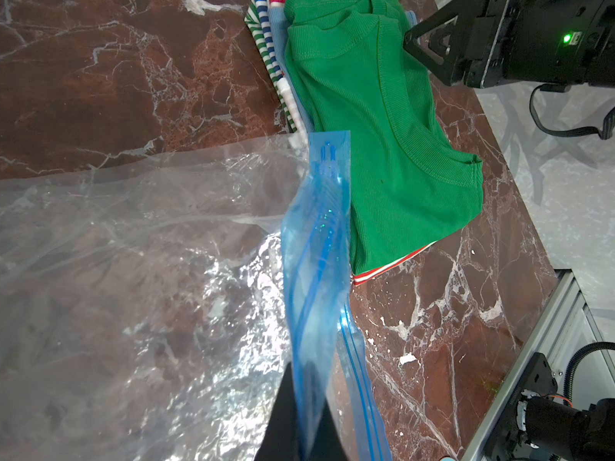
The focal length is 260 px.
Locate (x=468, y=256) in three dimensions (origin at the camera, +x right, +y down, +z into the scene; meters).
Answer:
(0.252, 0.038, 0.413)

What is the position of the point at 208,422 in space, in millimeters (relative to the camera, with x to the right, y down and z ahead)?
(-86, 155, 222)

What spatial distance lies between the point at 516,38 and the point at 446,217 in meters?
0.170

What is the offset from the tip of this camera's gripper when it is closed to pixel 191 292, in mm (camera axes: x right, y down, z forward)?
(-101, 2, 134)

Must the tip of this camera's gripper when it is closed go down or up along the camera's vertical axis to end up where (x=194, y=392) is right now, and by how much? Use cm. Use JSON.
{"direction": "down", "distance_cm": 8.0}

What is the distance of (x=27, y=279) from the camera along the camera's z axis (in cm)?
18.2

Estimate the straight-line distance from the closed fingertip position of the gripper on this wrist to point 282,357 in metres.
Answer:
0.179

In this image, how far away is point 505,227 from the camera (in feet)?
1.547

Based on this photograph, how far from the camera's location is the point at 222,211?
0.252m

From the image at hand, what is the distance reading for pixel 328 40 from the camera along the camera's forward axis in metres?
0.262

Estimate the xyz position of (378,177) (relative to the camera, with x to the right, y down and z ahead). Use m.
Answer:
(0.073, -0.052, 0.272)

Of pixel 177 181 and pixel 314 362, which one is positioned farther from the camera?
pixel 177 181

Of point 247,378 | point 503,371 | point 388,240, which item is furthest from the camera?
point 503,371

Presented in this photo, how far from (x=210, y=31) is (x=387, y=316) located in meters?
0.365

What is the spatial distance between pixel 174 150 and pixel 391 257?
0.234 meters

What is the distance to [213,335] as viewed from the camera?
0.233 m

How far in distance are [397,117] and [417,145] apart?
39mm

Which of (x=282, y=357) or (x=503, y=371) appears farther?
(x=503, y=371)

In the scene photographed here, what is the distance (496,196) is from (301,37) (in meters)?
0.428

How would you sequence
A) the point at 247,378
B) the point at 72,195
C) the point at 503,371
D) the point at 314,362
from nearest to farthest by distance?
the point at 314,362 < the point at 72,195 < the point at 247,378 < the point at 503,371

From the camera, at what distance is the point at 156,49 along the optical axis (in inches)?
9.58

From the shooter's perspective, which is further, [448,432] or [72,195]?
[448,432]

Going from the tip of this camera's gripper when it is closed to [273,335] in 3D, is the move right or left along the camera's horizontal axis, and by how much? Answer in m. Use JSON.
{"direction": "left", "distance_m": 0.031}

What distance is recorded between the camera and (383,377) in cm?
31.0

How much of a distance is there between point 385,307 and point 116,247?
29.1 cm

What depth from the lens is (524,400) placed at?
15.78 inches

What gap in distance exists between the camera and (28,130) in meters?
0.193
